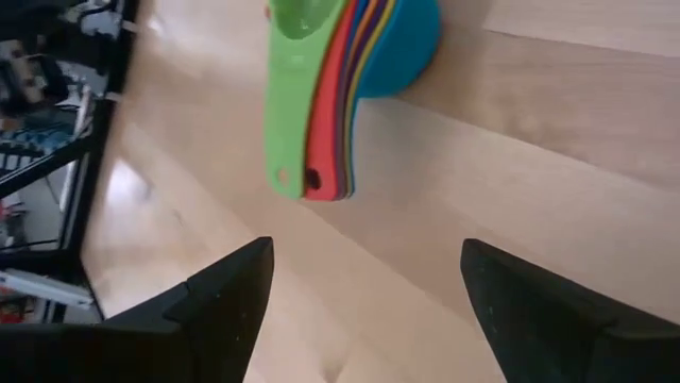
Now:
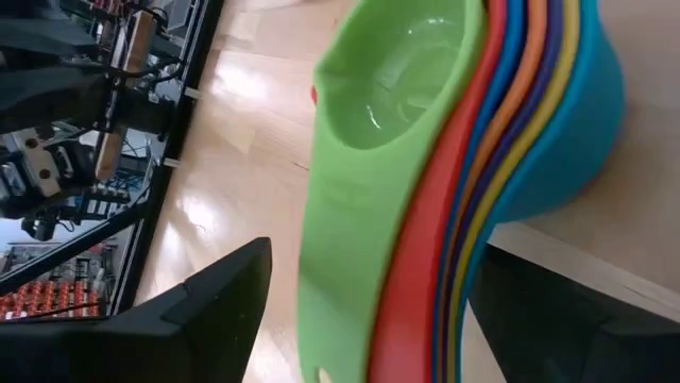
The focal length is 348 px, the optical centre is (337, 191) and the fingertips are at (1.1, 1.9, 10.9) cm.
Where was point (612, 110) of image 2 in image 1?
[431, 11]
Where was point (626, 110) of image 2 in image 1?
[441, 25]
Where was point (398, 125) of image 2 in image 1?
[318, 22]
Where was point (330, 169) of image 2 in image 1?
[282, 53]
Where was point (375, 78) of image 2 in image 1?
[306, 1]
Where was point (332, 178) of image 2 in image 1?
[282, 58]
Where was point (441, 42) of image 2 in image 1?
out of view
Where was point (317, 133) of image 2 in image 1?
[271, 36]
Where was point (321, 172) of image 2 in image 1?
[276, 56]
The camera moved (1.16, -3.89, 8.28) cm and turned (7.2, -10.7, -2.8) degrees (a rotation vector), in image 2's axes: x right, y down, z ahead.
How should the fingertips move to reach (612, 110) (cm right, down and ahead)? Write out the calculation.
In image 1: (431, 11)
Lens distortion: small
With the camera's turn undone = (431, 11) rotated by (-7.2, 10.7, 2.8) degrees = (506, 59)
Parallax in x = 506 - 612 = -106 px
Pixels from centre = 506 - 337 = 169 px
Depth = (focal length * move right - pixels from centre * move ahead) / parallax = (348 * 1.16 - 169 * 8.28) / (-106) = (403.68 - 1399.32) / (-106) = -995.64 / (-106) = 9.4 cm
Right of the camera = (x - centre x) * depth / focal length = (612 - 337) * 9.4 / 348 = 7.4 cm
Down from the camera = (y - centre y) * depth / focal length = (110 - 191) * 9.4 / 348 = -2.2 cm
Offset = (right, down, depth) - fingertips = (7.4, -2.2, 9.4) - (1.1, 1.9, 10.9) = (6.3, -4.1, -1.5) cm
Between the fingers? no
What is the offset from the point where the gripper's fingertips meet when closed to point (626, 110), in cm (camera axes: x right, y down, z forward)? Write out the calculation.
In image 1: (441, 25)
Lens distortion: small
With the camera's turn undone = (441, 25) rotated by (-7.2, 10.7, 2.8) degrees = (517, 72)
Parallax in x = 517 - 626 = -109 px
Pixels from centre = 517 - 337 = 180 px
Depth = (focal length * move right - pixels from centre * move ahead) / parallax = (348 * 1.16 - 180 * 8.28) / (-109) = (403.68 - 1490.4) / (-109) = -1086.72 / (-109) = 10.0 cm
Right of the camera = (x - centre x) * depth / focal length = (626 - 337) * 10.0 / 348 = 8.3 cm
Down from the camera = (y - centre y) * depth / focal length = (110 - 191) * 10.0 / 348 = -2.3 cm
Offset = (right, down, depth) - fingertips = (8.3, -2.3, 10.0) - (1.1, 1.9, 10.9) = (7.2, -4.2, -0.9) cm
Between the fingers? no
